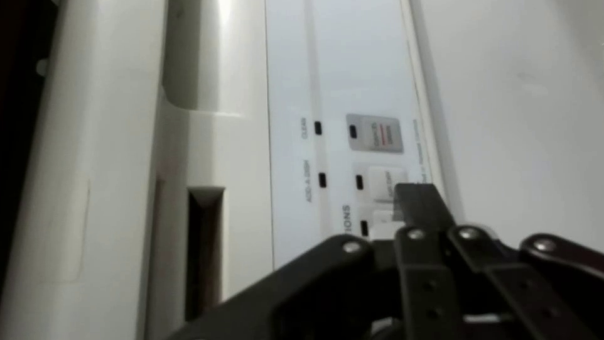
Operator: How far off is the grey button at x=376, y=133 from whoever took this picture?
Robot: 189 mm
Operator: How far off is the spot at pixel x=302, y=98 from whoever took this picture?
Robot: 185 mm
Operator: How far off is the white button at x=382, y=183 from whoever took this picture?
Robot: 180 mm
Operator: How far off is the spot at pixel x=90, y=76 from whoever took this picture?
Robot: 140 mm
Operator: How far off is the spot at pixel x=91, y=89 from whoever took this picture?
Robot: 139 mm
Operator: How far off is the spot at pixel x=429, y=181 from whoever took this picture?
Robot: 189 mm
